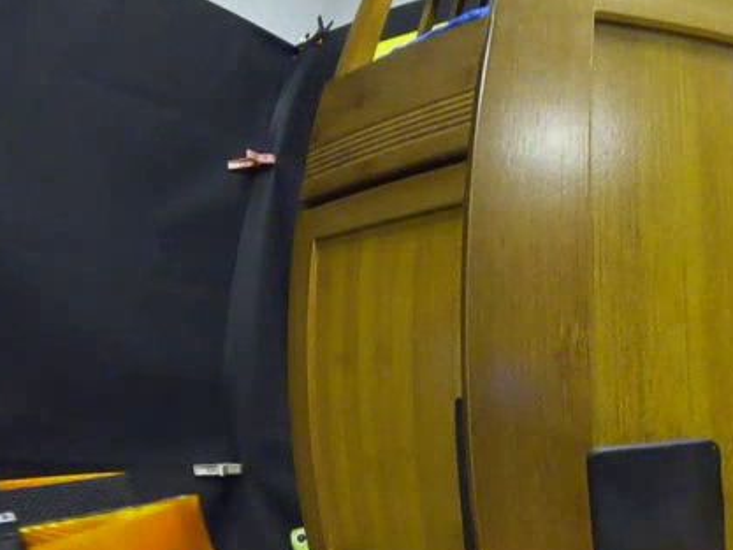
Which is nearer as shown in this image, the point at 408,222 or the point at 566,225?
the point at 566,225

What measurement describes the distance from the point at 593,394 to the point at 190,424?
1032mm

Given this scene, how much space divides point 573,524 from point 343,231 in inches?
15.18

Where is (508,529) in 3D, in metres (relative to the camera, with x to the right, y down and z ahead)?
(0.032, 0.074, 0.129)

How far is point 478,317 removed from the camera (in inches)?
5.60

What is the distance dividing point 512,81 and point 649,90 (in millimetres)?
45

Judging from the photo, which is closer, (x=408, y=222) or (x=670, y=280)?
(x=670, y=280)

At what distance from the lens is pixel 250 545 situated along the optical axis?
3.362 ft

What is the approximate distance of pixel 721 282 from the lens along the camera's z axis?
0.135m

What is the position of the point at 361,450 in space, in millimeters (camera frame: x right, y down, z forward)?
(-12, 152, 432)

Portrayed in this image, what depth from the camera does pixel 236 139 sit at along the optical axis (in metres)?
1.235

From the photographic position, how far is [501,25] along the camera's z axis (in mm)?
155

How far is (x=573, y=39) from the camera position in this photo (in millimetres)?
156

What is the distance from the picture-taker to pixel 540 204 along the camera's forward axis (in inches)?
5.74

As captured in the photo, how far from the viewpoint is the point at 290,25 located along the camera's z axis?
1364mm

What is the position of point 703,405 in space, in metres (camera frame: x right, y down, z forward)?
(0.089, 0.040, 0.127)

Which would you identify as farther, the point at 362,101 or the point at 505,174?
the point at 362,101

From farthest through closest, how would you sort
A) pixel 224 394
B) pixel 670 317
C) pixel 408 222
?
pixel 224 394 > pixel 408 222 > pixel 670 317

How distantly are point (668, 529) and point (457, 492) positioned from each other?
28.3cm

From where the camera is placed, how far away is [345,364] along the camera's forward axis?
18.00 inches

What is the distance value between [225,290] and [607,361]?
1101 mm

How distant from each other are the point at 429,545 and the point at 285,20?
140.6 cm

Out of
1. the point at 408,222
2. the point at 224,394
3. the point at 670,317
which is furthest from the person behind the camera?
the point at 224,394
